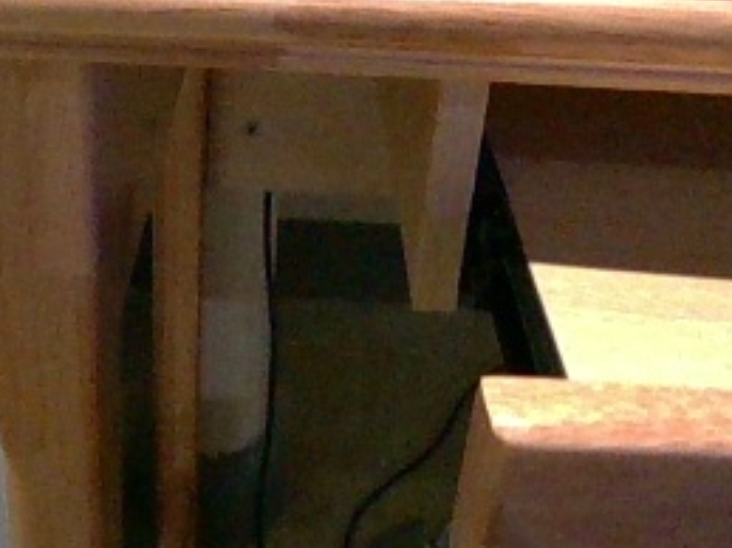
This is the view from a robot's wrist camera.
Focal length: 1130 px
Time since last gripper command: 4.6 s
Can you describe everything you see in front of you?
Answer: I see a close view of part of a piece of wooden furniture, with a rounded top edge and upright wooden supports beneath it. On the right, what looks like a drawer is pulled open. Thin black cables hang in the shadowy space underneath.
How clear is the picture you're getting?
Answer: It is grainy and a bit blurry, with dark shadows under the furniture.
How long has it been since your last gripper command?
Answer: 4.6 seconds
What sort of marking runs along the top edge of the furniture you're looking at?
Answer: Streaky wood grain
Estimate the distance between the camera and the desk leg at [55, 456].
Answer: About 14.9 in
In terms of distance from the camera, by what margin does the surface at [487, 29] exceed the surface at [470, 478]?
Answer: About 1.9 in
Say which is more distant from the camera: the surface at [244, 433] or the surface at [97, 399].
Answer: The surface at [244, 433]
